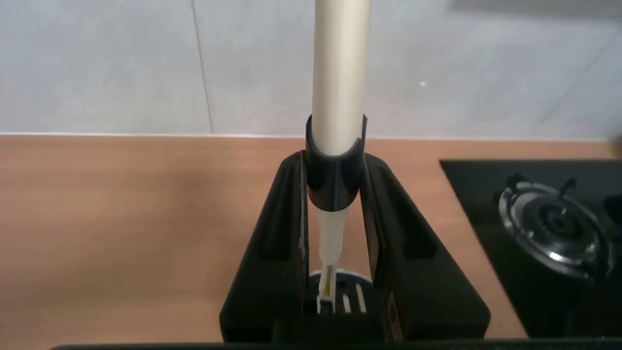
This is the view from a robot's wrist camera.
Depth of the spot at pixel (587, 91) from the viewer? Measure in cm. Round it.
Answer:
The camera is 74 cm from the spot at pixel (587, 91).
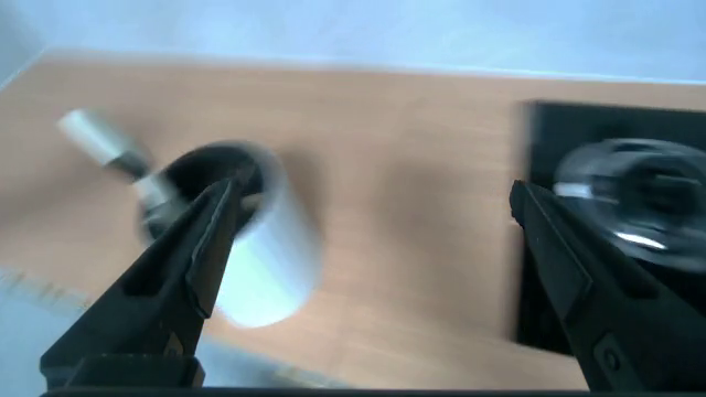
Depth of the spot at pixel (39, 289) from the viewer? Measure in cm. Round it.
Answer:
The camera is 61 cm from the spot at pixel (39, 289).
